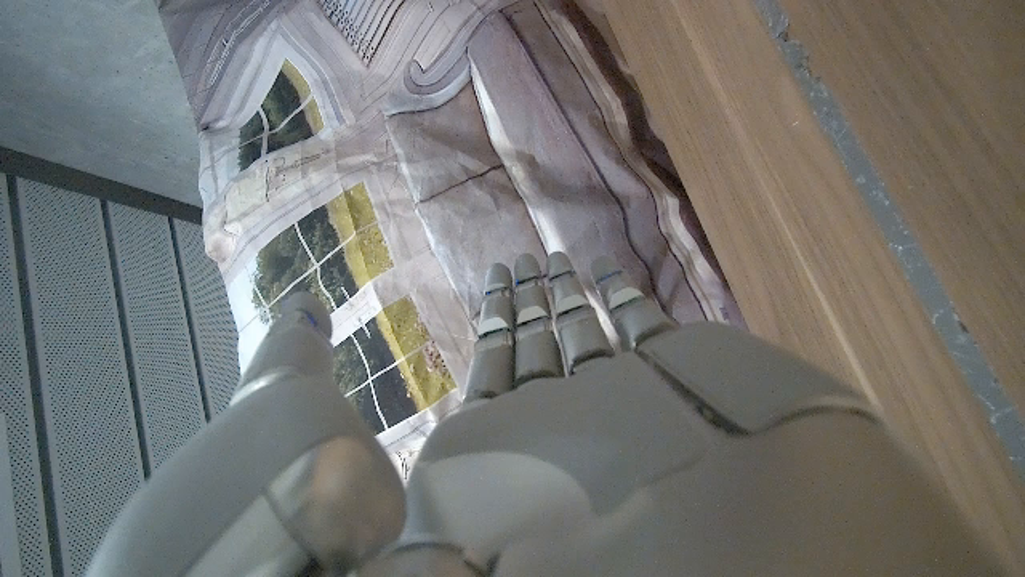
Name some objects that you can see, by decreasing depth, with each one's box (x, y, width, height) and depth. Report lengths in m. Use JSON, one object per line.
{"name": "grey perforated metal panel", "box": [173, 220, 67, 195], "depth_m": 1.329}
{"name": "grey perforated metal panel", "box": [107, 204, 98, 266], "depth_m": 1.167}
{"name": "wooden panel", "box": [605, 0, 420, 572], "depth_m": 0.310}

